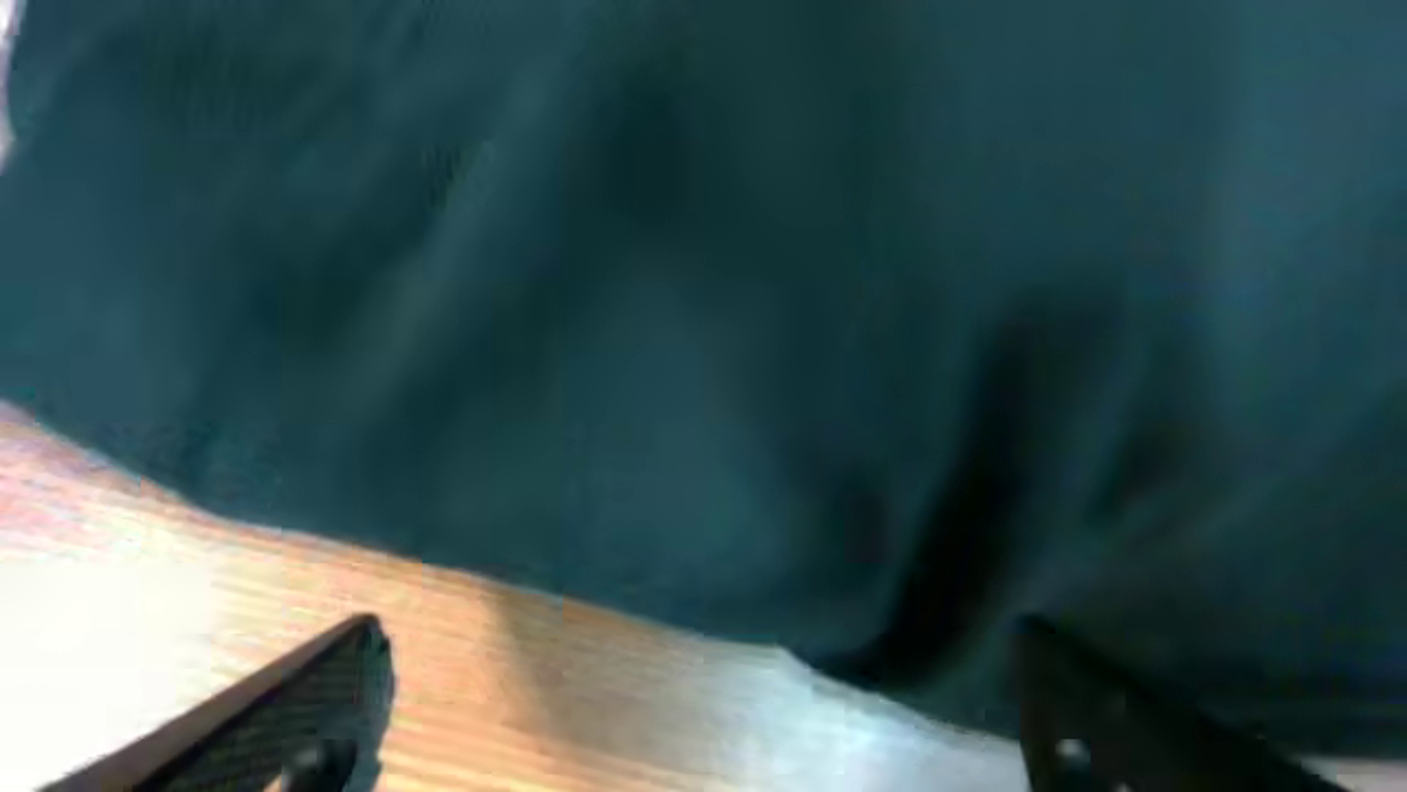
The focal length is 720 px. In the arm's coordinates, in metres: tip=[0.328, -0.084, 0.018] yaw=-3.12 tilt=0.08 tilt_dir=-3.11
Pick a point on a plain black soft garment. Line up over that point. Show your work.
Plain black soft garment: pixel (814, 326)
Going straight down, the gripper lands at: (684, 512)
Offset right in the picture ≈ 0.022 m
Offset up in the picture ≈ 0.031 m
Picture right, in the arm's axes = (cos(yaw), sin(yaw)) = (cos(-3.12), sin(-3.12)) = (-1.000, -0.022)
Picture up, in the arm's axes = (-sin(yaw), cos(yaw)) = (0.022, -1.000)
Move = offset right × picture right + offset up × picture up = 0.022 × (-1.000, -0.022) + 0.031 × (0.022, -1.000) = (-0.021, -0.031) m
Target = tip + move = (0.328, -0.084) + (-0.021, -0.031) = (0.307, -0.115) m
Length of the move = √((-0.021)² + (-0.031)²) = 0.037 m
Lined up already (within 0.02 m)? 0.037 ≥ 0.02, so no
